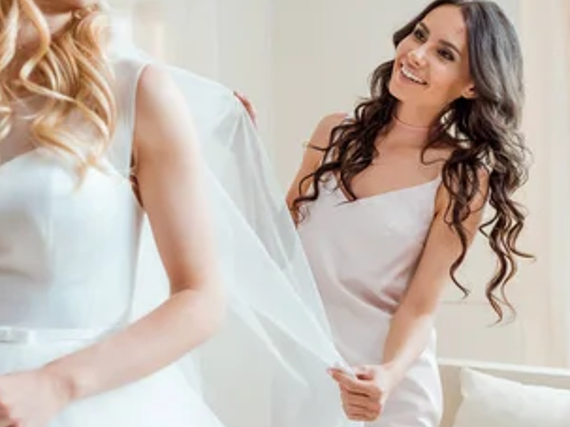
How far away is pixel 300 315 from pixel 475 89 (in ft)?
2.70

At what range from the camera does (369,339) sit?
219 cm

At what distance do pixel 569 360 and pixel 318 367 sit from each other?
1.95m

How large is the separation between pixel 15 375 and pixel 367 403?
775 mm

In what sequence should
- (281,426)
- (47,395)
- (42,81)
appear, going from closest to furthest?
(47,395)
(42,81)
(281,426)

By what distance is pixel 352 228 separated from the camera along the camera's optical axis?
2220 millimetres

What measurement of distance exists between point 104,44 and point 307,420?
2.07ft

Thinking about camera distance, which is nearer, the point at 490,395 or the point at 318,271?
the point at 318,271

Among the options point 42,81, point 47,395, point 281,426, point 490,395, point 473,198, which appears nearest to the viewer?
point 47,395

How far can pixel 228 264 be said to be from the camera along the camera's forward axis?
1.57 meters

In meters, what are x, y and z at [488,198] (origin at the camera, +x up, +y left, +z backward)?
(0.03, -0.38, -2.25)

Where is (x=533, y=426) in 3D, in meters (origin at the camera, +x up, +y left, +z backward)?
(-0.51, -0.59, -2.87)

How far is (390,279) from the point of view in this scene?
7.27 ft

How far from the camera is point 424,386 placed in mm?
2176

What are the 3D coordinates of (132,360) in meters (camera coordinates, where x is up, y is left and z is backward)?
(-0.16, 0.17, -1.28)

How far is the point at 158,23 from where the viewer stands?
4.32 m

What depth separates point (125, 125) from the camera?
1379mm

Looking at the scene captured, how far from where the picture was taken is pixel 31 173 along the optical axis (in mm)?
1336

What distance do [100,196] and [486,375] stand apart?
1.96m

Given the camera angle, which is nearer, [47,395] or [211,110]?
[47,395]

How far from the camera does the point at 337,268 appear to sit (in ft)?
7.30

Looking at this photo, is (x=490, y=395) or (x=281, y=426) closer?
(x=281, y=426)

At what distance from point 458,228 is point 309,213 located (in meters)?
0.32
